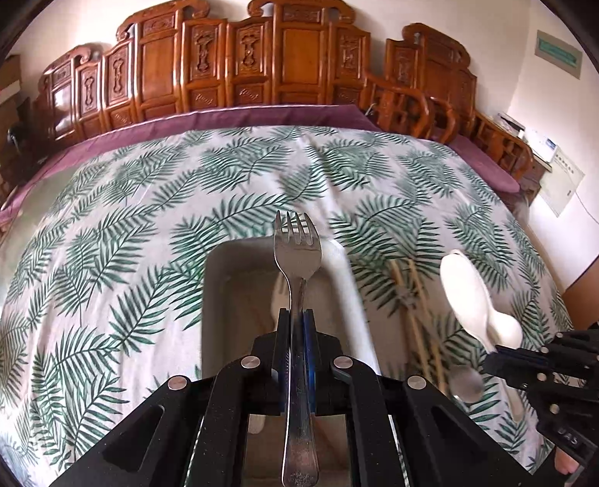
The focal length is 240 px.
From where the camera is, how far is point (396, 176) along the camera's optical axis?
16.47 inches

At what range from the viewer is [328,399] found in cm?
6.5

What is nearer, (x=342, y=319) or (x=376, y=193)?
(x=342, y=319)

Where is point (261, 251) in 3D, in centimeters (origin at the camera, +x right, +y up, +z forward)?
(-3.6, -0.7, 21.9)

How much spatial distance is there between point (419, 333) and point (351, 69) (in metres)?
1.24

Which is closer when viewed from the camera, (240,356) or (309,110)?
(240,356)

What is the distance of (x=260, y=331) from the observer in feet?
0.68

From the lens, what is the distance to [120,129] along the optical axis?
0.85 meters

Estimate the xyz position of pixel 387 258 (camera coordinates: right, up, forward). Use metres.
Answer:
(0.110, -0.018, 0.281)

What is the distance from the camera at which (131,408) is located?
136 mm

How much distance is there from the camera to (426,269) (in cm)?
27.5

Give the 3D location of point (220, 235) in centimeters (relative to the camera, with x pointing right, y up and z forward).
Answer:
(-9.6, 1.0, 27.9)

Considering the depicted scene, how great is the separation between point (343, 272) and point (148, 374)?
21.1cm

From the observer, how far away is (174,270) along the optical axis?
0.24 metres

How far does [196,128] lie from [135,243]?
27.77 inches

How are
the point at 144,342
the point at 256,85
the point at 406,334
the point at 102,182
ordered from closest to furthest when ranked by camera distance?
the point at 144,342 < the point at 406,334 < the point at 102,182 < the point at 256,85

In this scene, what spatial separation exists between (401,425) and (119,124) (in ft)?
4.85

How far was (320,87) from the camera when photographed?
0.99 meters

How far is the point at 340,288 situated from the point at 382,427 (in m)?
0.17

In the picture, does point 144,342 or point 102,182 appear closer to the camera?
point 144,342

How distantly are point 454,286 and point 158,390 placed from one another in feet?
0.59

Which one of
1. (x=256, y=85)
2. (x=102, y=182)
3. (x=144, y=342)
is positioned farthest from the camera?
(x=256, y=85)

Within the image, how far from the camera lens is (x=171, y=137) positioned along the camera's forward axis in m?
0.47
